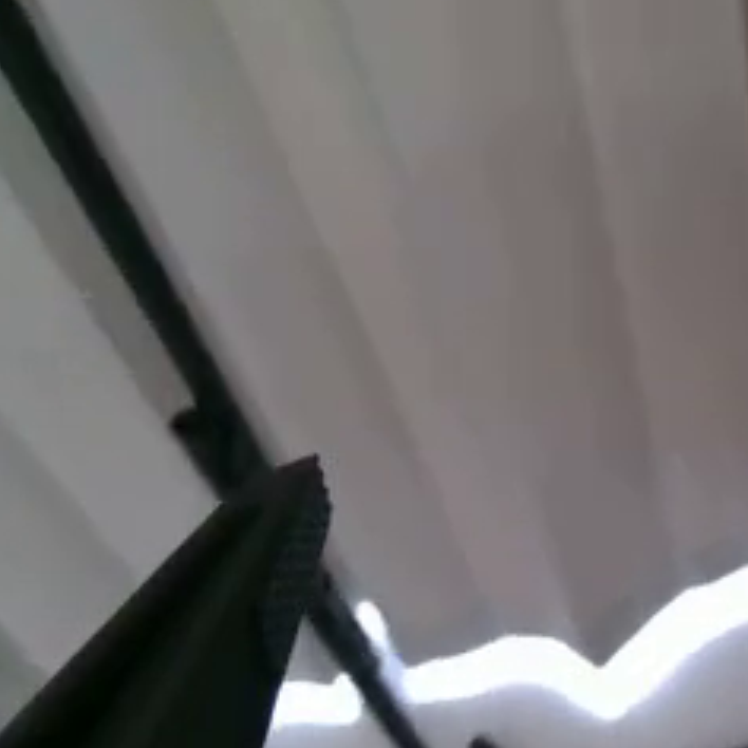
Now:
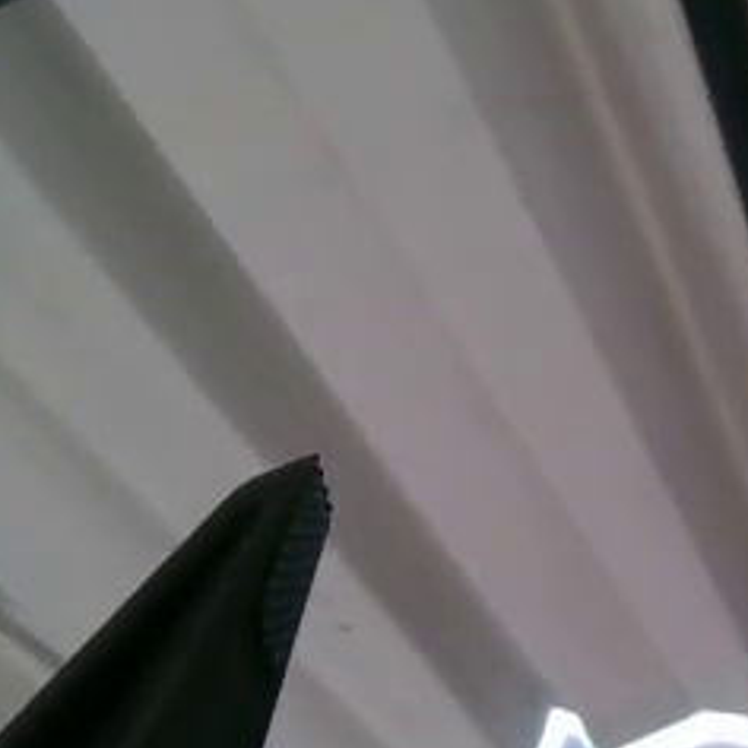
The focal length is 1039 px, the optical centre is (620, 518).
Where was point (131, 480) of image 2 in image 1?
out of view
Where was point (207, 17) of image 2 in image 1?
out of view
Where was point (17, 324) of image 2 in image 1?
out of view
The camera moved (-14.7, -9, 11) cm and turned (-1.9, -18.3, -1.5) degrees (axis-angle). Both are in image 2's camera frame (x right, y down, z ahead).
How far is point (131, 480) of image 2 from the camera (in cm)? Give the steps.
Match in image 1: out of view, so can't triangulate
Depth by eye ~ 102.0 cm
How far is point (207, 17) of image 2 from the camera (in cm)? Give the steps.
Match in image 1: out of view, so can't triangulate
Depth by eye ~ 72.9 cm
